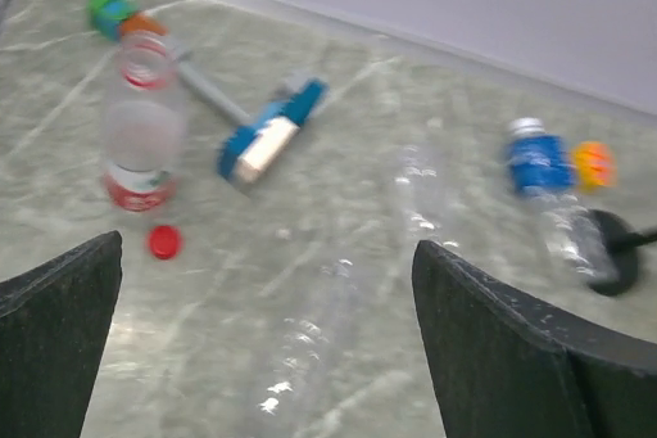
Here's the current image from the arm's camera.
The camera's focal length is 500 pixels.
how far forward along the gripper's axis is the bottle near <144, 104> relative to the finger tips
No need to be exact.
0.16 meters.
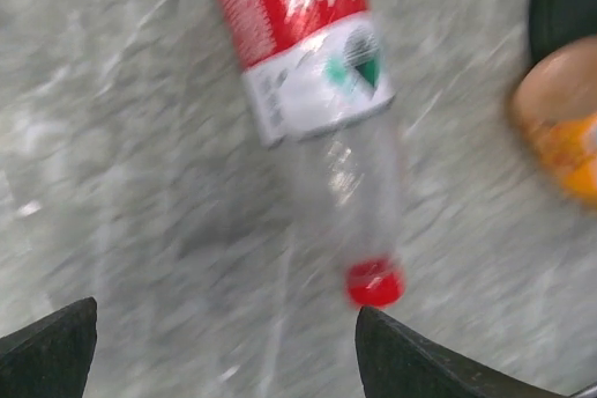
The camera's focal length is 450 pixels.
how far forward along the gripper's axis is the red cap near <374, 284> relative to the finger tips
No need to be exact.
0.06 meters.
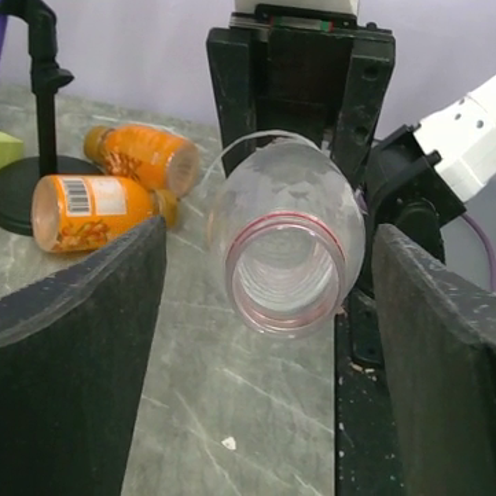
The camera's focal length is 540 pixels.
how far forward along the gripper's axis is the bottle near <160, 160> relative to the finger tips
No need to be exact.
0.26 meters.
